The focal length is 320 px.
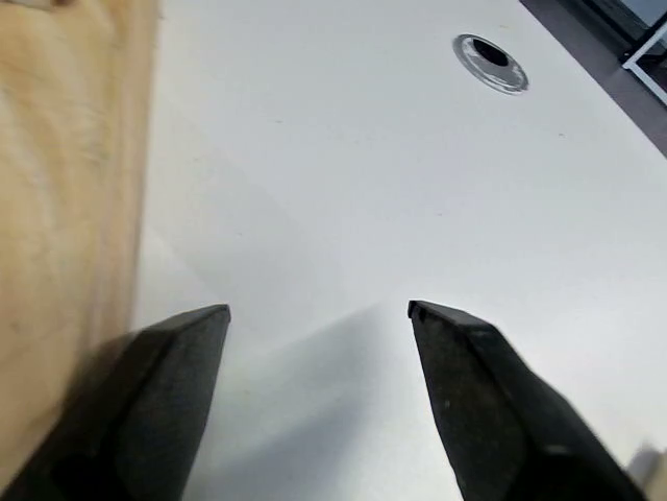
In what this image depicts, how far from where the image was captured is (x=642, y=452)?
0.139 metres

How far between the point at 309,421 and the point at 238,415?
23 mm

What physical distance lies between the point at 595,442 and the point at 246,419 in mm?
87

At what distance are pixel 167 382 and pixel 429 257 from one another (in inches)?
4.73

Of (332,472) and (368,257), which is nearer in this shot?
(332,472)

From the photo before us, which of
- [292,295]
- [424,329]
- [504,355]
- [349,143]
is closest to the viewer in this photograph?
[504,355]

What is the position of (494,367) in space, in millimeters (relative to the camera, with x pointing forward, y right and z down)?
(61, 32, 18)

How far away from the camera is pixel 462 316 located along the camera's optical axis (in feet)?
0.259

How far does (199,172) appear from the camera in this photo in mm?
129

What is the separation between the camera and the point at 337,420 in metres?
0.107

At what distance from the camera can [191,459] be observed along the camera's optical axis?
0.076 m

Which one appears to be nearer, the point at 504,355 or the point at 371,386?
the point at 504,355

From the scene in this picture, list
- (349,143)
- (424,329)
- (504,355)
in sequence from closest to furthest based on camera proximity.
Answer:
(504,355) < (424,329) < (349,143)

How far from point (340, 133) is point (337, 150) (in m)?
0.013

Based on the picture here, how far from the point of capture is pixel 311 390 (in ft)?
0.358

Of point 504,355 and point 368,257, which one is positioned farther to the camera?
point 368,257

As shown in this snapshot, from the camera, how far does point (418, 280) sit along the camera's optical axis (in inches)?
5.57

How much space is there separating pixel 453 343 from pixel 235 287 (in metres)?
0.077

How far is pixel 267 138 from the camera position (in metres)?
0.148

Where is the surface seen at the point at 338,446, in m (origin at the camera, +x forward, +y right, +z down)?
(0.104, 0.002, 0.057)

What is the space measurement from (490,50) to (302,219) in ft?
0.804

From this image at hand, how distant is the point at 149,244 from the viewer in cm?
11.0

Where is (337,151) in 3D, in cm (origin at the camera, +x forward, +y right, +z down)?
(15.9, 0.3, -6.0)
